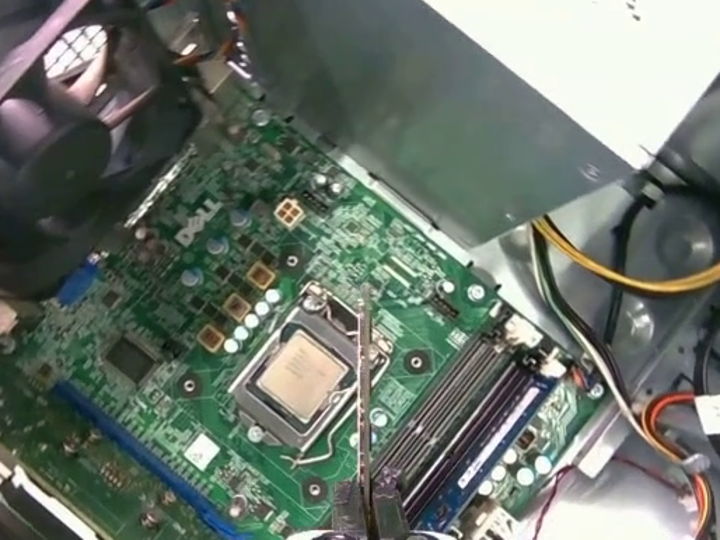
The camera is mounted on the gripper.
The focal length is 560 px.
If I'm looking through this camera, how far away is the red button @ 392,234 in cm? I can't tell, because I don't see any red button.
What's the z-distance of the spot at pixel 135,397 from the camera in cm? Estimated at 25.0 cm.
At which pixel can you see the processor socket, and how far away, in cm? 300,370, 25.0 cm
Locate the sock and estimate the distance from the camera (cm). I don't see the sock anywhere in the frame.
Between the spot at pixel 238,3 and the fan @ 39,138, what's the distance in cm? Around 9.4 cm, point to point.
